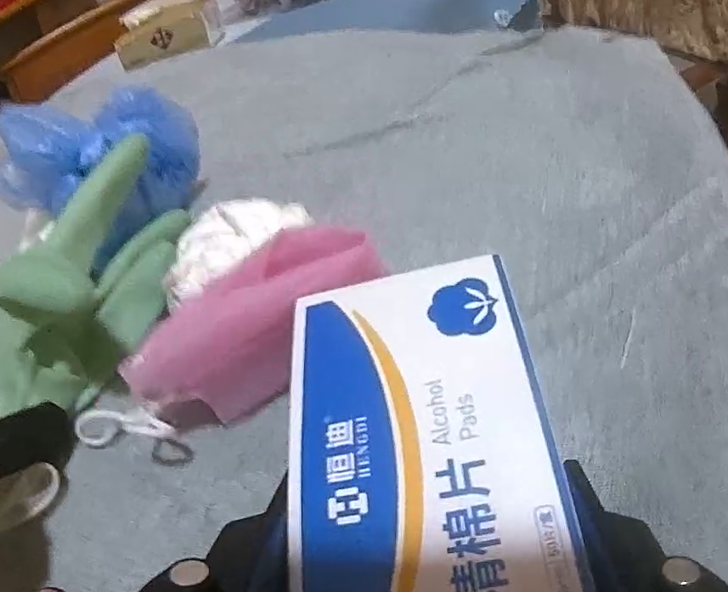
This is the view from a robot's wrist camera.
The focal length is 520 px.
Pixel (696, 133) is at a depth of 0.20 meters.
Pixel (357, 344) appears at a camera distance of 0.12 meters.
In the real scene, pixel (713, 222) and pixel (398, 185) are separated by 0.14 meters, point to point.
